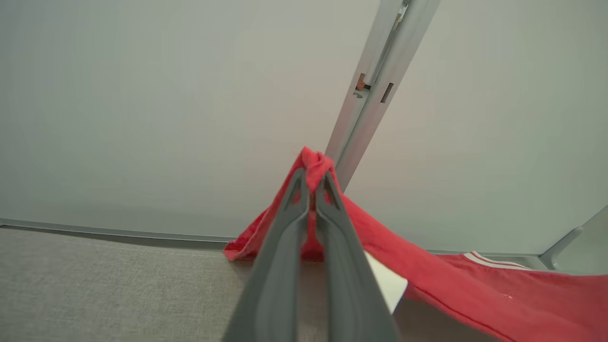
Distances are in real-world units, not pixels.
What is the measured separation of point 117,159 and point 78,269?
28.0 centimetres

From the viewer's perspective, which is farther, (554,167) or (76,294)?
(554,167)

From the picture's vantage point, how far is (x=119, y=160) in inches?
15.07

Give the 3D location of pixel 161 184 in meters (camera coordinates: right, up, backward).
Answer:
(-0.266, -0.041, -0.419)

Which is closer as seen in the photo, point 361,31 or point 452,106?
point 361,31

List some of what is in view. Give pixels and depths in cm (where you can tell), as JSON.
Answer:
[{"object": "garment", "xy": [475, 289]}, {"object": "metal post", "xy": [375, 90], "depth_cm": 37.9}]

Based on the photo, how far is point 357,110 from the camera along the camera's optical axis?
1.291ft

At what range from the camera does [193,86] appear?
33.4 centimetres

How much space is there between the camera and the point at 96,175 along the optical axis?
15.42 inches

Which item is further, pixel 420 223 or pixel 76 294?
pixel 420 223

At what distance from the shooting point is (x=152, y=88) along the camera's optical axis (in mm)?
328

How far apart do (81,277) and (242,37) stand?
30.3 cm

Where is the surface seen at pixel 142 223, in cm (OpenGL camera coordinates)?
(-33.5, -12.7, -46.3)

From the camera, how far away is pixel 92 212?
432 mm

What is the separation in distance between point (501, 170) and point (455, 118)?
213mm

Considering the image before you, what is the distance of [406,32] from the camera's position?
334mm

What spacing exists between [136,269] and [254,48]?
0.29m

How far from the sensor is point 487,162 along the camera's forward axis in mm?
493
